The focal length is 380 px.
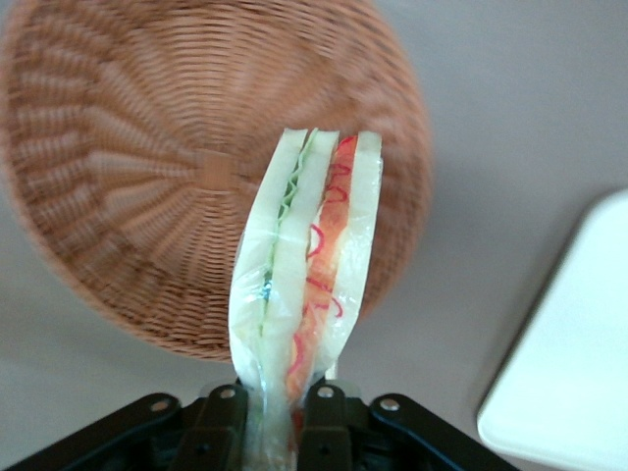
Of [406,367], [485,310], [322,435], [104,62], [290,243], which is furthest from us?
[406,367]

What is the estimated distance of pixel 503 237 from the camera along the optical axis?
0.986 ft

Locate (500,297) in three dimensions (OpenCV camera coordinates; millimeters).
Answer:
(156, 48, 320)

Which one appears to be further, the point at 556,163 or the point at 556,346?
the point at 556,346

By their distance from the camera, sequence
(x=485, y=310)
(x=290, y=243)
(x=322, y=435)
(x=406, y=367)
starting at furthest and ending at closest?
1. (x=406, y=367)
2. (x=485, y=310)
3. (x=290, y=243)
4. (x=322, y=435)

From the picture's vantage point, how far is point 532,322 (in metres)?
0.323

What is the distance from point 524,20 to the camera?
0.246 metres

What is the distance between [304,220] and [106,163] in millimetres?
235

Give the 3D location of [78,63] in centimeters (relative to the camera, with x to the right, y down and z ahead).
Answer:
(-16.4, -12.3, 26.1)

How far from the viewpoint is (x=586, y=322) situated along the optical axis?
318mm

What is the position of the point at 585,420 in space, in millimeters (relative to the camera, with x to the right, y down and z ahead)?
(252, 169, 356)

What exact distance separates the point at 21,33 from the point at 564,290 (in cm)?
42.3

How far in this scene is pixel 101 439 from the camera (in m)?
0.095

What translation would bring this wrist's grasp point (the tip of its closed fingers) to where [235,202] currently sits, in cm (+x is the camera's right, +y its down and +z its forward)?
(-5.2, -8.3, 13.8)

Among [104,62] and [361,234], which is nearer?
[361,234]

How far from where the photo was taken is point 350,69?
24.6 cm

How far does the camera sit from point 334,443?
8.7cm

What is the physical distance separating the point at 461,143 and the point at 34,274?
397 millimetres

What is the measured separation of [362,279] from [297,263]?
0.077 feet

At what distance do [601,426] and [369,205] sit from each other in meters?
0.377

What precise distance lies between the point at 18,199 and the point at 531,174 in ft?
1.227

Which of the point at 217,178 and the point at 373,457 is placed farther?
the point at 217,178

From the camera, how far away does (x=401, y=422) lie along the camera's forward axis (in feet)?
0.332

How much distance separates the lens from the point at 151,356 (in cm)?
38.3

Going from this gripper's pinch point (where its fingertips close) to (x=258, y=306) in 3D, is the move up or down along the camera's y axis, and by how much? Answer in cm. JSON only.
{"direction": "up", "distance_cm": 3.0}

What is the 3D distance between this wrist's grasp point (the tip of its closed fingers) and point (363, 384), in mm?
230

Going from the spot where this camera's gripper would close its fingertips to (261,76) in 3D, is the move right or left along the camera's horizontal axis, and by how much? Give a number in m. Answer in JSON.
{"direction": "left", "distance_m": 0.026}
